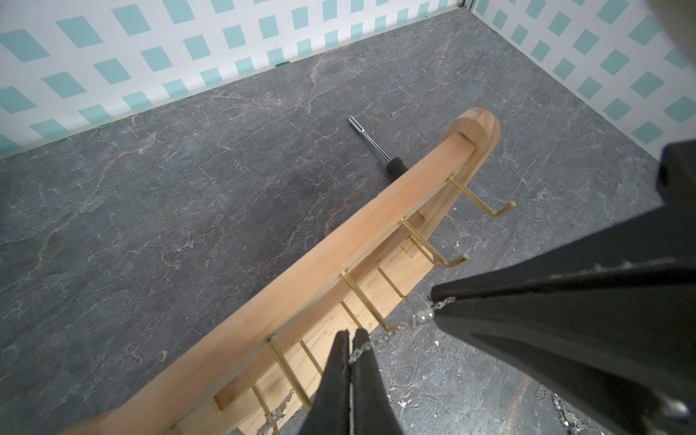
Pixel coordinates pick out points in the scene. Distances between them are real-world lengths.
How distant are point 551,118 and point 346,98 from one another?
0.35 m

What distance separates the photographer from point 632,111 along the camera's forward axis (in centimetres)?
43.9

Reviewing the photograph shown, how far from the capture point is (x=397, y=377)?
0.24m

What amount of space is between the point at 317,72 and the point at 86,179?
14.39 inches

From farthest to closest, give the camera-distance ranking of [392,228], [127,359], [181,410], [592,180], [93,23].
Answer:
[592,180] → [93,23] → [127,359] → [392,228] → [181,410]

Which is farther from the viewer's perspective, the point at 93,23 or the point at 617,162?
the point at 617,162

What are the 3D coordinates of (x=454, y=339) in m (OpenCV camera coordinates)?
(0.110, 0.129, 0.261)

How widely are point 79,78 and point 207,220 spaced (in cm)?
27.4

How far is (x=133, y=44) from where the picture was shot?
344 millimetres

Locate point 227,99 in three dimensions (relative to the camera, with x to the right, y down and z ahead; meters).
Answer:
(-0.201, -0.169, 0.394)

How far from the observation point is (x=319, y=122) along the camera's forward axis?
1.262 ft

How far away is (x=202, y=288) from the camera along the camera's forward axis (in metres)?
0.27

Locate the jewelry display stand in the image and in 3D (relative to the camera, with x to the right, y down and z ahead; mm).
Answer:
(339, 256), at (-5, 19, 111)

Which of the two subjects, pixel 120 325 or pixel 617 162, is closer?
pixel 120 325

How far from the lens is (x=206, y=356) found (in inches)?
3.62

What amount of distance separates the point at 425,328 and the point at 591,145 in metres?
0.40

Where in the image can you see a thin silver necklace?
[399, 325]

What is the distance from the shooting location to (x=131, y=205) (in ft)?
1.00

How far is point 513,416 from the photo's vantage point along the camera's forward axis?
0.772 feet

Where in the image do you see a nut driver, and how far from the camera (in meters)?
[395,168], 0.335 meters
